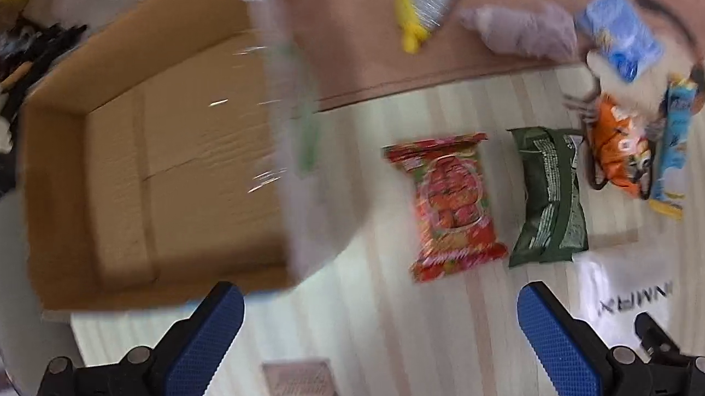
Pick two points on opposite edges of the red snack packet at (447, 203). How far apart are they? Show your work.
True size ≈ 10.6 cm
Edges: (434, 140), (462, 270)
Apparent size = √((462 - 434)² + (270 - 140)²) = 133 px
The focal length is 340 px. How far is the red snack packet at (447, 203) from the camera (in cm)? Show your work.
Depth = focal length · true size / apparent size = 340 · 10.6 / 133 = 27.1 cm
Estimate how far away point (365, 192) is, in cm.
28.7
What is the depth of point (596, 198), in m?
0.270
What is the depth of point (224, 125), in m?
0.294
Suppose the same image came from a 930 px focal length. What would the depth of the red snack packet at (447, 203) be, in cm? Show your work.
Depth = focal length · true size / apparent size = 930 · 10.6 / 133 = 74.1 cm
